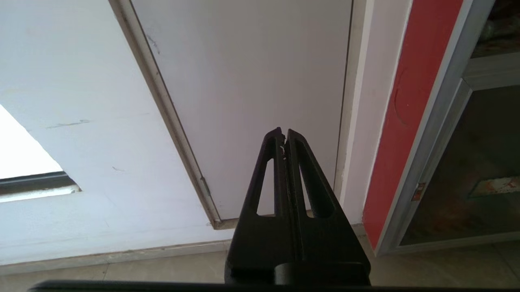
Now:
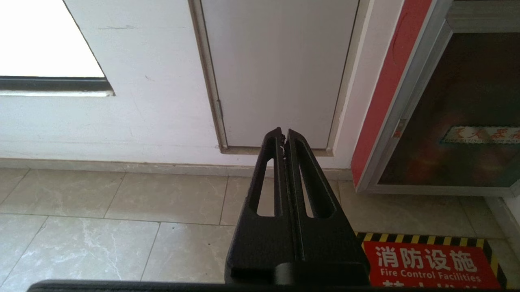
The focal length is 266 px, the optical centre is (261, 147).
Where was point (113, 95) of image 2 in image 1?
[79, 191]
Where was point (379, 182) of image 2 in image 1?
[402, 243]
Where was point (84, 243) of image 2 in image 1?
out of view
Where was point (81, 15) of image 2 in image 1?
[24, 116]
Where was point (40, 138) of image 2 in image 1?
[1, 244]
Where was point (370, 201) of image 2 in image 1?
[392, 259]
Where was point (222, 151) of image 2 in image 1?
[215, 227]
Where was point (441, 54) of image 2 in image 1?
[460, 113]
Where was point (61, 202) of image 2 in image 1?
out of view
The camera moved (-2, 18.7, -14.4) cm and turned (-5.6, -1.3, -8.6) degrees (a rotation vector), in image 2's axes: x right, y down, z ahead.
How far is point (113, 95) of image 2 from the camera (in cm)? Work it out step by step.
Same point in image 1: (79, 191)
Lens distortion: small
Without the rotation = (79, 191) rotated by (5.6, 1.3, 8.6) degrees = (86, 138)
Shift in y = 138 − 95 = 43 px
Pixels from centre = 138 − 147 = -9 px
Depth = (focal length × move down − pixels from centre × move ahead) ÷ shift = (266 × 18.7 − (-9) × (-14.4)) ÷ 43 = (4974.2 − 129.6) ÷ 43 = 4844.6 ÷ 43 = 112.7 cm
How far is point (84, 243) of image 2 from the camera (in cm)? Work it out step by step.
Same point in image 1: out of view, so can't triangulate
Estimated depth ≈ 123.9 cm
